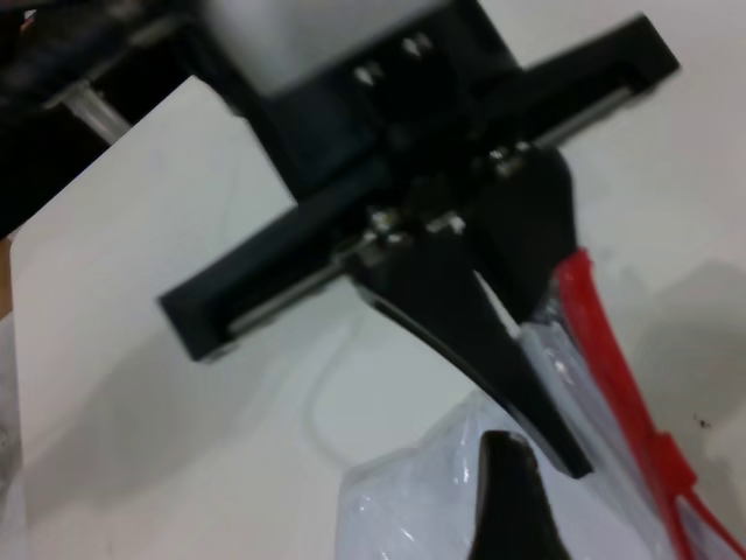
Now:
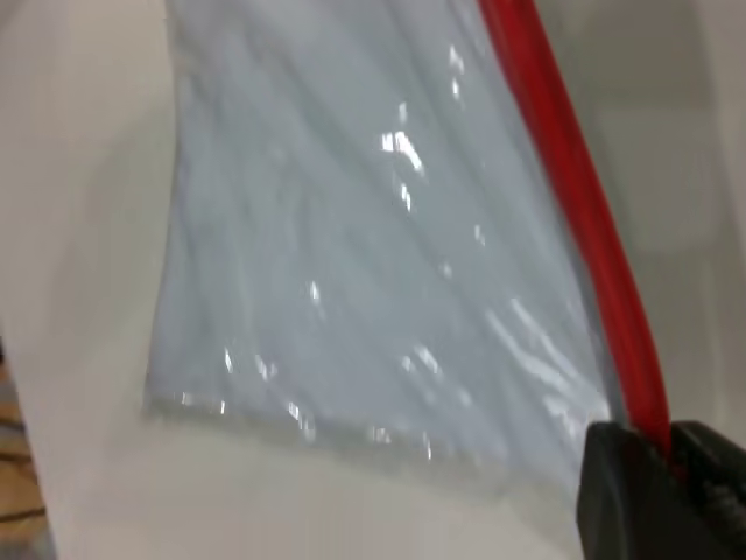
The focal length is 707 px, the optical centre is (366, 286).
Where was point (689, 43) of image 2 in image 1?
out of view
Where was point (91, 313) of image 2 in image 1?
out of view
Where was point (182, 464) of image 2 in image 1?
out of view
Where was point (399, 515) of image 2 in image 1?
out of view
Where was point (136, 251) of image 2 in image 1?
out of view
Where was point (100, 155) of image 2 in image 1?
out of view
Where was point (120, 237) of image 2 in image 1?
out of view
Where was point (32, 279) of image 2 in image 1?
out of view
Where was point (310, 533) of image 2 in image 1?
out of view
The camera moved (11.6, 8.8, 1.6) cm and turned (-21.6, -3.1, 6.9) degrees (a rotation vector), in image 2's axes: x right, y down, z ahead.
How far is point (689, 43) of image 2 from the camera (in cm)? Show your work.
Match in image 1: out of view, so can't triangulate
Estimated depth ≈ 17.5 cm
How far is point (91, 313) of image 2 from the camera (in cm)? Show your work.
Match in image 1: out of view, so can't triangulate
Estimated depth ≈ 31.2 cm
